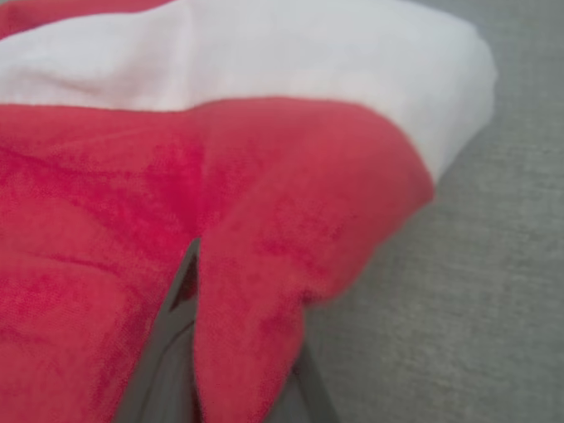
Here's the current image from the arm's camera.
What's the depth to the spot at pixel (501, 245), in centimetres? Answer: 11.2 centimetres
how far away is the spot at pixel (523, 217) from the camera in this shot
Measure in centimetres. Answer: 11.4 centimetres
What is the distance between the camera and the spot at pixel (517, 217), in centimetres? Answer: 11.4 centimetres
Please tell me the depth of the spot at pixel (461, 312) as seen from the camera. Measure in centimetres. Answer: 10.7 centimetres
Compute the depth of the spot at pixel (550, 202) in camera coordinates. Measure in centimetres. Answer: 11.4 centimetres
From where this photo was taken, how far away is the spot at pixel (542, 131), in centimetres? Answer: 12.3 centimetres
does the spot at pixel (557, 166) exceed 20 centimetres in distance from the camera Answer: no
